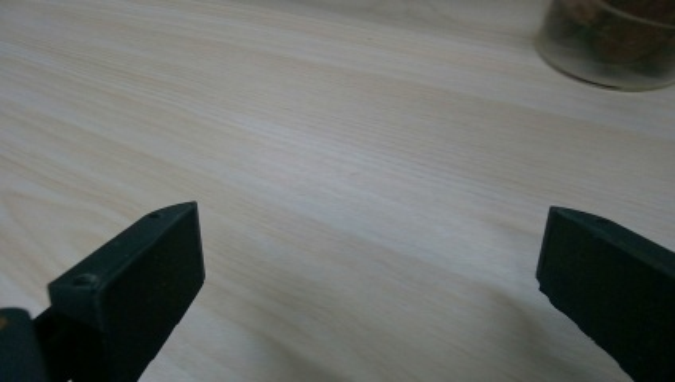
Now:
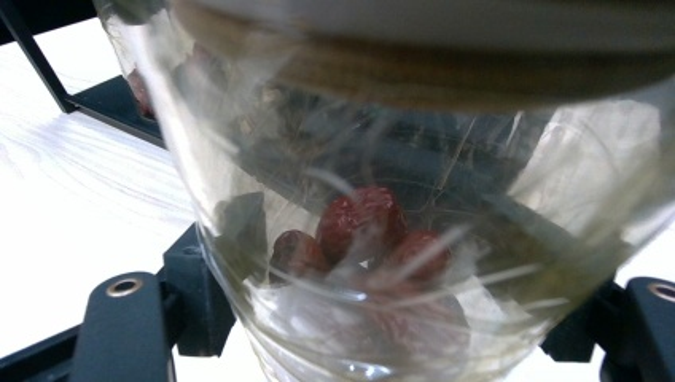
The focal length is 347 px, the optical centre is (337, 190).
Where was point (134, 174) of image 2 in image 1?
out of view
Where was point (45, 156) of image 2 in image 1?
out of view
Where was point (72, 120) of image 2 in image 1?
out of view
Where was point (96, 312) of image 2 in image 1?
on the gripper
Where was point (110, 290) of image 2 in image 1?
on the gripper
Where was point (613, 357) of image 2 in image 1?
on the gripper
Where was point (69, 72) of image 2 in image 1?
out of view
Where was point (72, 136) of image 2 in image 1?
out of view
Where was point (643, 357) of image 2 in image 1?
on the gripper
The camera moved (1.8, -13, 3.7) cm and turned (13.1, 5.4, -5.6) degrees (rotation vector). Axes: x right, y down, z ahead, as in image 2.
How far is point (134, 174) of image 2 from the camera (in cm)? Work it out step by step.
In image 1: out of view, so can't triangulate
Depth ≈ 27.0 cm
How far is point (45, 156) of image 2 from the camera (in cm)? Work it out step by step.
In image 1: out of view, so can't triangulate
Depth ≈ 28.4 cm
